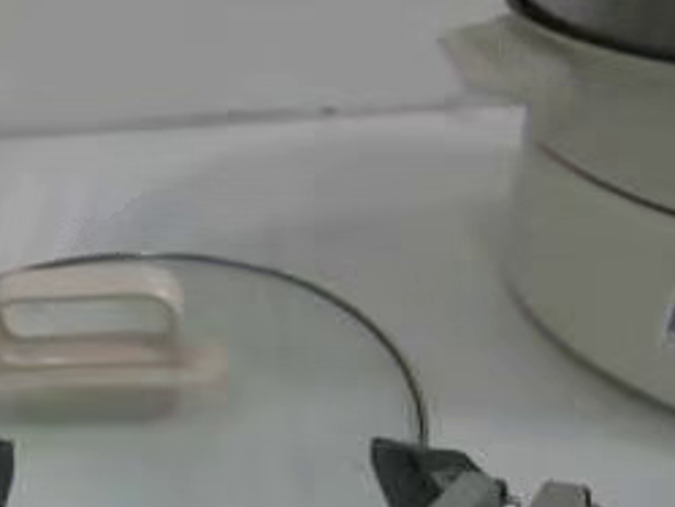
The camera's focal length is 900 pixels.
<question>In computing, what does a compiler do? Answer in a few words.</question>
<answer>Translates source code into machine code.</answer>
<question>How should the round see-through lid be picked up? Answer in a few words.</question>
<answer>Gently, by its raised handle.</answer>
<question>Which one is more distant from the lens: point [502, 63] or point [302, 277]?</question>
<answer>point [302, 277]</answer>
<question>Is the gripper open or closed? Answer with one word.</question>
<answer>Open</answer>
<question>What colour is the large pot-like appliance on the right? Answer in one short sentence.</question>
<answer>The appliance is cream or off-white.</answer>
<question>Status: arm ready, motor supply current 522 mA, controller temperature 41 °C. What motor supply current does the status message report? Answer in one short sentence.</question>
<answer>The motor supply current is 522 mA.</answer>
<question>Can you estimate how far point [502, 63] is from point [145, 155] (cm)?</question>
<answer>35.4</answer>
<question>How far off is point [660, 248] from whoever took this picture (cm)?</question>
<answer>37.0</answer>
